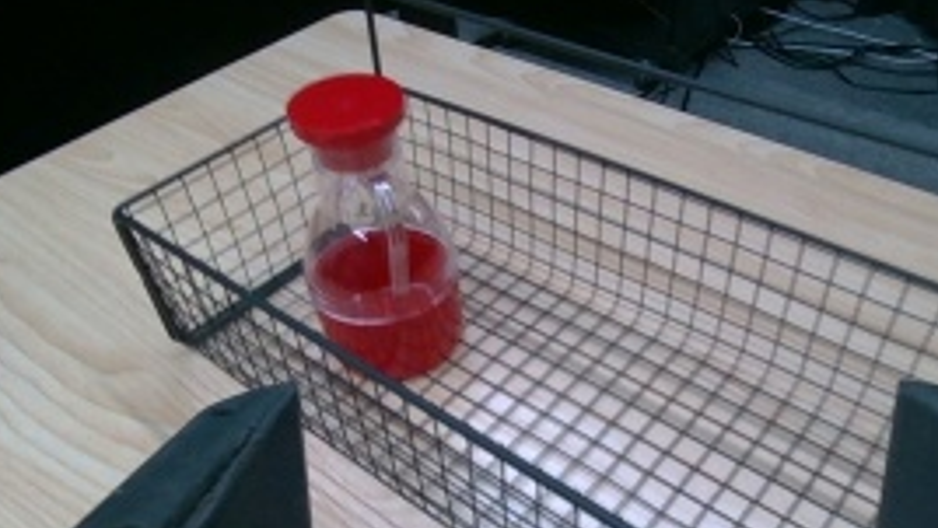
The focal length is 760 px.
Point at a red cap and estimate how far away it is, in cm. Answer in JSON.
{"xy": [344, 110], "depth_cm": 26.9}
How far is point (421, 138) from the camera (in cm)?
48.3
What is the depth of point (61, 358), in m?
0.363
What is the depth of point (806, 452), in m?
0.305
